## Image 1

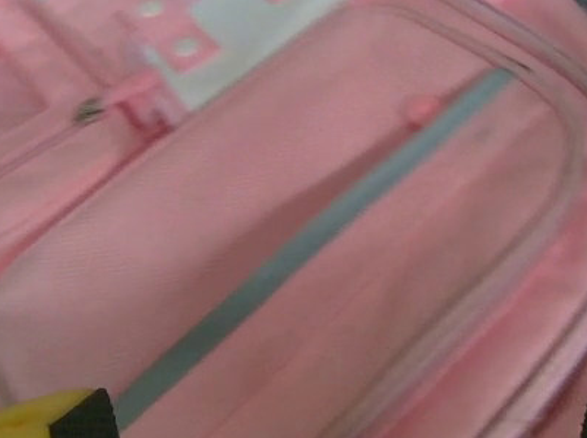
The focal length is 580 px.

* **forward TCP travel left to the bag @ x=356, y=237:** 104 mm.
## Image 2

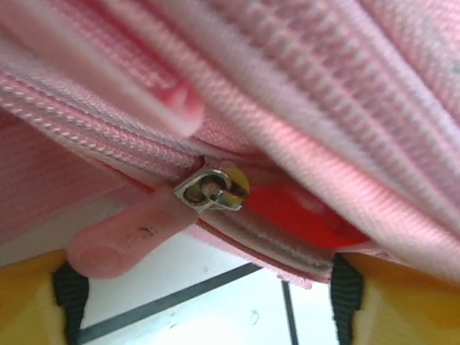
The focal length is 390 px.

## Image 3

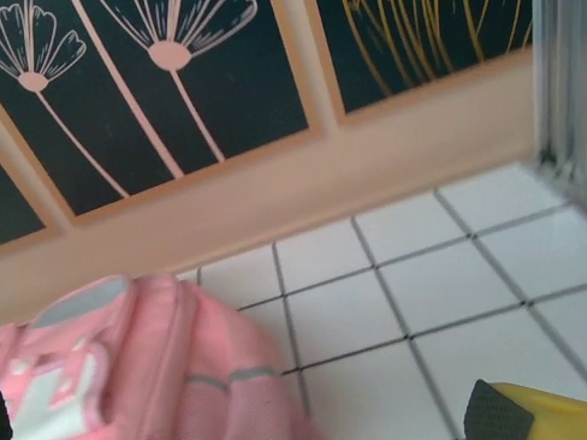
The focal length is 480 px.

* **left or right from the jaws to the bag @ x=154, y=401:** Left.
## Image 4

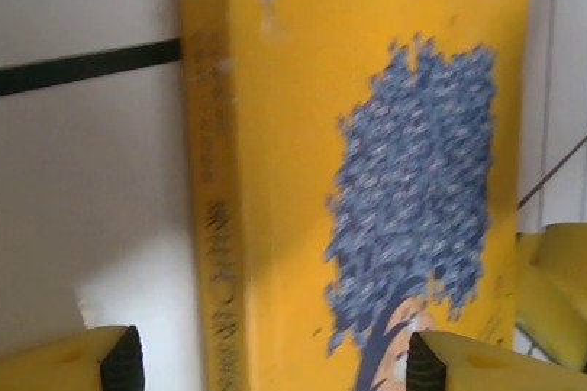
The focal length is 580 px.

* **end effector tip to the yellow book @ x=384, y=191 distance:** 55 mm.
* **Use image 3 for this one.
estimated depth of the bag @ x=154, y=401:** 294 mm.
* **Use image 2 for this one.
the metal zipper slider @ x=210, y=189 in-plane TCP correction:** Right 0 mm, up 24 mm.
